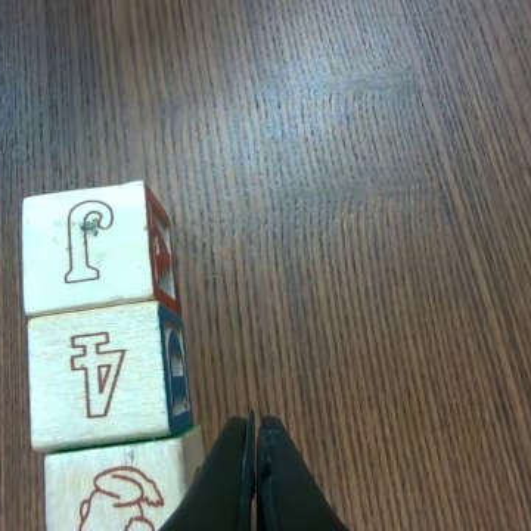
* **fingertips to the pale wooden cube @ <98, 229>:** 37 millimetres to the left, 32 millimetres up, 33 millimetres forward
